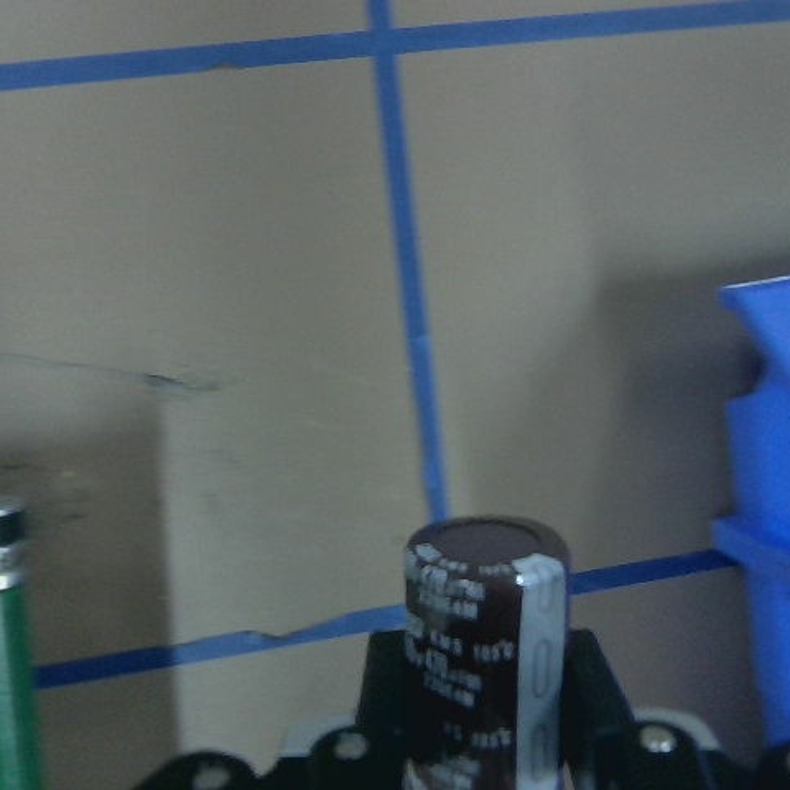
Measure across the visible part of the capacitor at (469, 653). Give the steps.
Actual size ~ 2.6 cm
Edges: (405, 652), (561, 655)
Size in the image = sqrt((561 - 405)**2 + (655 - 652)**2) = 156 px
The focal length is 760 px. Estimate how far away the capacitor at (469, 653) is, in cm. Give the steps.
Depth = focal length * actual size / size in the image = 760 * 2.6 / 156 = 12.7 cm
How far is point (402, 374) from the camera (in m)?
0.316
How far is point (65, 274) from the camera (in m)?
0.296
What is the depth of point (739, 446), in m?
0.335
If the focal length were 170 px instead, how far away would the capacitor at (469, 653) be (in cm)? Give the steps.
Depth = focal length * actual size / size in the image = 170 * 2.6 / 156 = 2.8 cm
